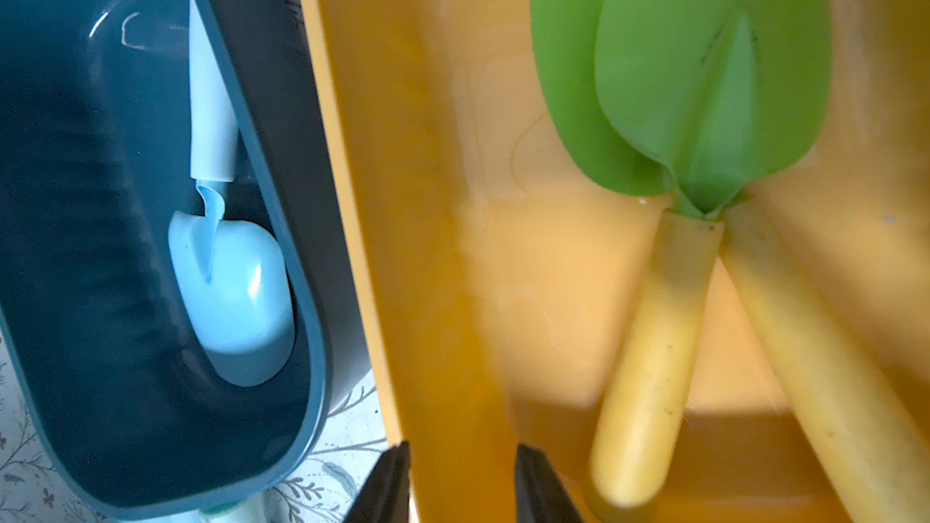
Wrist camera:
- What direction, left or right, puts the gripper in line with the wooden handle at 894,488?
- Right.
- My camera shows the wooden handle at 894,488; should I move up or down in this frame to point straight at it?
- Down.
